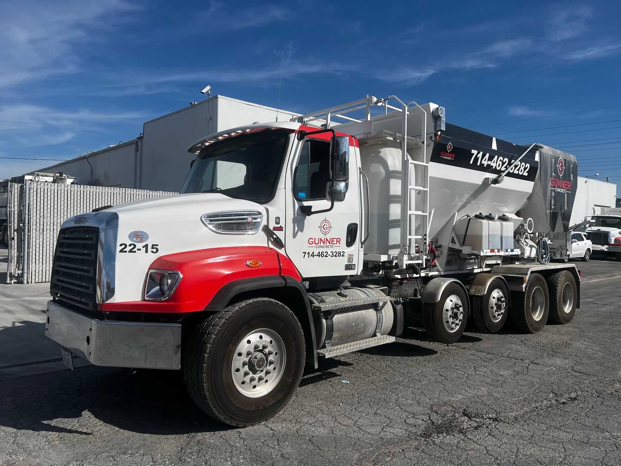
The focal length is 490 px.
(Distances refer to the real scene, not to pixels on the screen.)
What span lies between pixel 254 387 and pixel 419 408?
165cm

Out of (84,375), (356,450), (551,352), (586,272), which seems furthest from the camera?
(586,272)

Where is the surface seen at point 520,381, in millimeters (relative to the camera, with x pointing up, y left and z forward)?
(-1729, -2448, 5684)

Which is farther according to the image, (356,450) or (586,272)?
(586,272)

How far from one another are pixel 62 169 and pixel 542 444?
37405mm

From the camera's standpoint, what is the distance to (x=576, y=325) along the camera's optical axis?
9.31 metres

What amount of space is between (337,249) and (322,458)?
2.42m

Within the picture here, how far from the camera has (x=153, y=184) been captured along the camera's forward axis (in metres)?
21.6

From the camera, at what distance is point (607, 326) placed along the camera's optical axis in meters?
9.09

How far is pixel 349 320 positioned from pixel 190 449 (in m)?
2.30

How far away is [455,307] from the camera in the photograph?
7059mm

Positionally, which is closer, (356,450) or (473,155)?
(356,450)

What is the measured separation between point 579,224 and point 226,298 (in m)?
9.09

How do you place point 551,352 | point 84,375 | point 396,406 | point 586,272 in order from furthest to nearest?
1. point 586,272
2. point 551,352
3. point 84,375
4. point 396,406

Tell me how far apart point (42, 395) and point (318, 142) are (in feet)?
13.0

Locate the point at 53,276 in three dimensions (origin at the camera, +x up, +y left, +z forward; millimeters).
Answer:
(-449, 2647, 5023)

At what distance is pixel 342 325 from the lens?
215 inches

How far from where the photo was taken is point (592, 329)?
8.93 m

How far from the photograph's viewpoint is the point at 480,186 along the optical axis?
26.3 ft

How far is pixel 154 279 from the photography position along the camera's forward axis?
13.4 feet

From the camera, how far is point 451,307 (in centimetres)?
698

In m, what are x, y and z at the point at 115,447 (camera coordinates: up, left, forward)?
(-1.72, 1.55, 3.89)

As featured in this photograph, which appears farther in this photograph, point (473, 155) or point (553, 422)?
point (473, 155)
